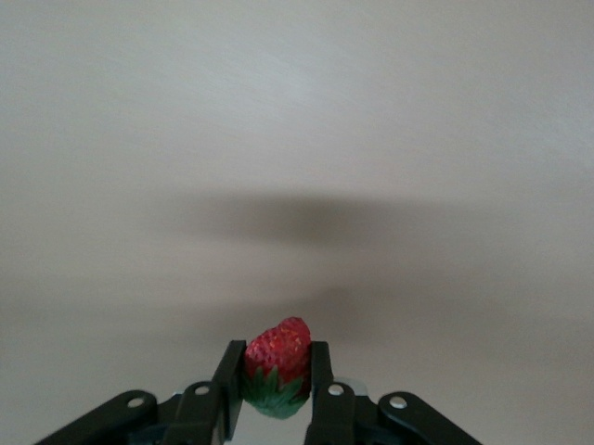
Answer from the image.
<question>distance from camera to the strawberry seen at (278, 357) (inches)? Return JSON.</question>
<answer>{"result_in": 5.5}</answer>
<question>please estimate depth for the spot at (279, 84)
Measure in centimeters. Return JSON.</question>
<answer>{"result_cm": 22.2}</answer>
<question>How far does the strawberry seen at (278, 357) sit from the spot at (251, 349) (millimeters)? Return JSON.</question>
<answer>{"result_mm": 12}</answer>
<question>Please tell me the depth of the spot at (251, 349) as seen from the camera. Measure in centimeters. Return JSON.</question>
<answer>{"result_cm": 14.3}</answer>
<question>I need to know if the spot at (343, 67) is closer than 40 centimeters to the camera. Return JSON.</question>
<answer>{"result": true}</answer>
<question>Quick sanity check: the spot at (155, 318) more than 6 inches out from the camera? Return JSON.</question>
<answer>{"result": true}</answer>
